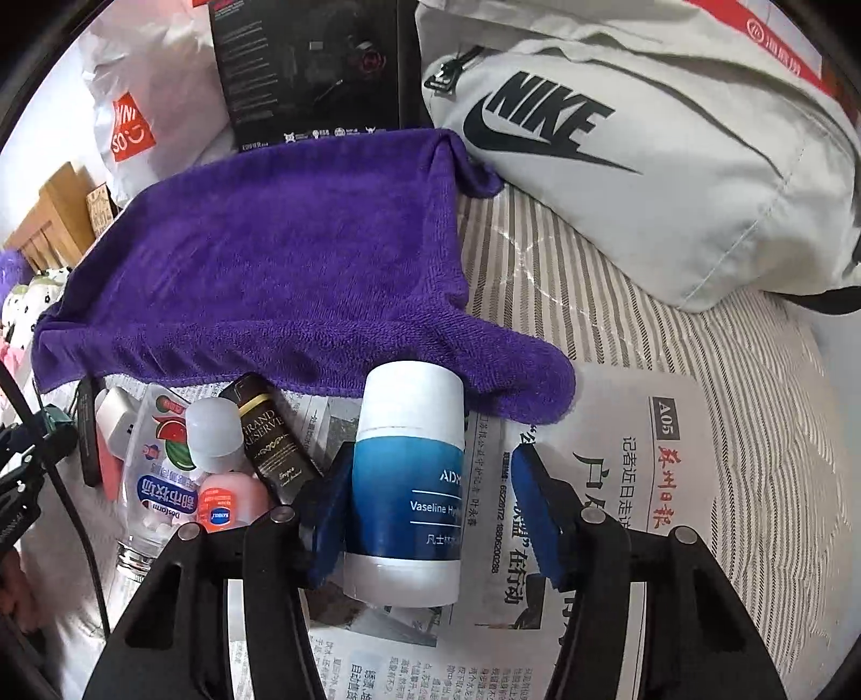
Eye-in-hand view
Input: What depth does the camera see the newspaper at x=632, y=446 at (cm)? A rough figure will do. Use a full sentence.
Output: The newspaper at x=632, y=446 appears at a camera distance of 12 cm.
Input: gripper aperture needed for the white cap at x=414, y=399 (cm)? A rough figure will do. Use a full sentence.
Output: The true width of the white cap at x=414, y=399 is 3 cm.
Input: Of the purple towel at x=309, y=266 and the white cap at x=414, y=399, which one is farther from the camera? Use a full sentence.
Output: Between the white cap at x=414, y=399 and the purple towel at x=309, y=266, the object deeper in the scene is the purple towel.
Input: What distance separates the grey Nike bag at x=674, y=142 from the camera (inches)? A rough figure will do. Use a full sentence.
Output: The distance between the lens and the grey Nike bag at x=674, y=142 is 4 in.
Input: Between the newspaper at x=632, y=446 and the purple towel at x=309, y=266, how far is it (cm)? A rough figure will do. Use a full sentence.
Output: The 3D distance between the purple towel at x=309, y=266 and the newspaper at x=632, y=446 comes to 19 cm.
